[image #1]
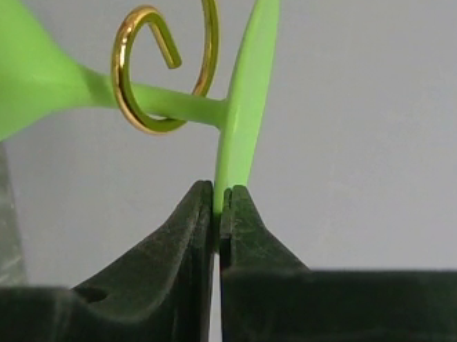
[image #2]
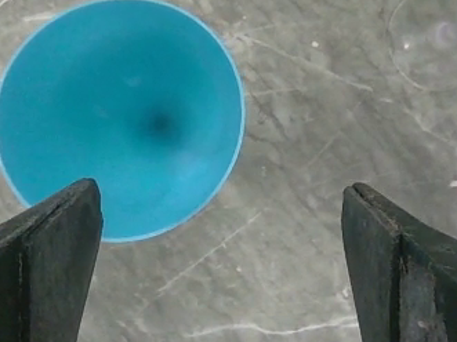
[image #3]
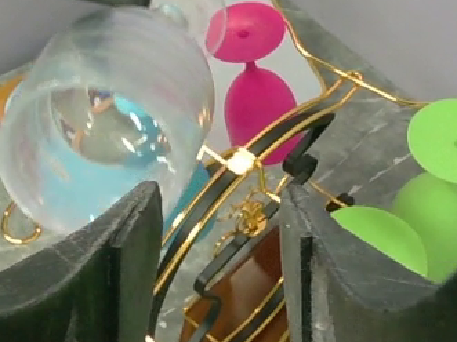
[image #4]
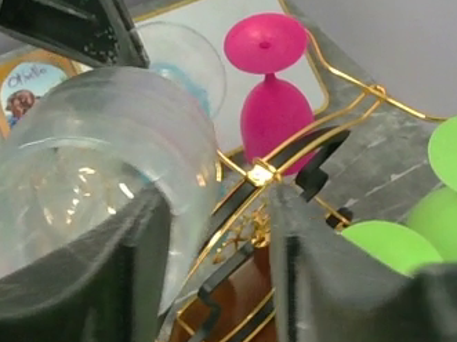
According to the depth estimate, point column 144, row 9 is 92 cm from the camera.
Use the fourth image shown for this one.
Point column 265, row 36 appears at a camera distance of 48 cm.
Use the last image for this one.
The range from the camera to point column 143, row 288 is 12 cm.
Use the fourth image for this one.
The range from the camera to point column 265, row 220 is 42 cm.
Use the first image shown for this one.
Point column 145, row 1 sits 37 cm from the camera.
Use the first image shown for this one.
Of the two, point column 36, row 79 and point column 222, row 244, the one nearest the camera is point column 222, row 244.
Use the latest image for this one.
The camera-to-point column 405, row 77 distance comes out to 75 cm.
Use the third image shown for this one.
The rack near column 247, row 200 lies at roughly 41 cm from the camera.
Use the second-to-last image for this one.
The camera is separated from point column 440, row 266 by 46 cm.
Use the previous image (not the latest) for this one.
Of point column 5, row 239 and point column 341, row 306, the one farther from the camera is point column 5, row 239.
